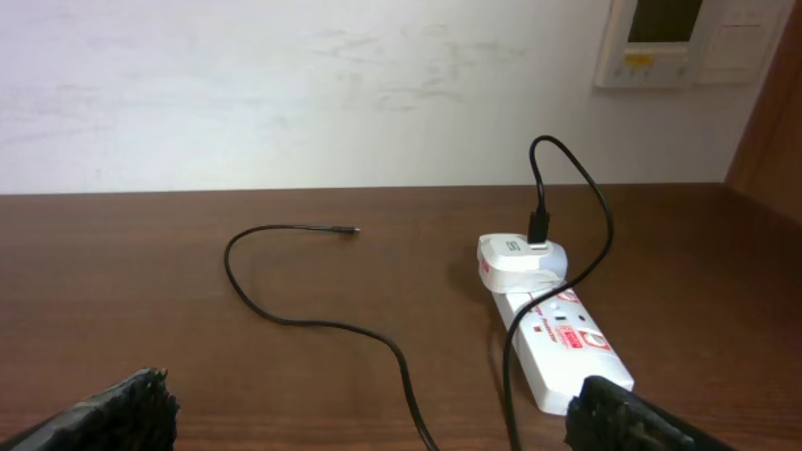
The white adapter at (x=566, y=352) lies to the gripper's right.
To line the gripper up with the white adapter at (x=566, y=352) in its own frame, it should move 13cm right and 13cm down.
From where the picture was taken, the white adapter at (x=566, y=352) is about 30cm away.
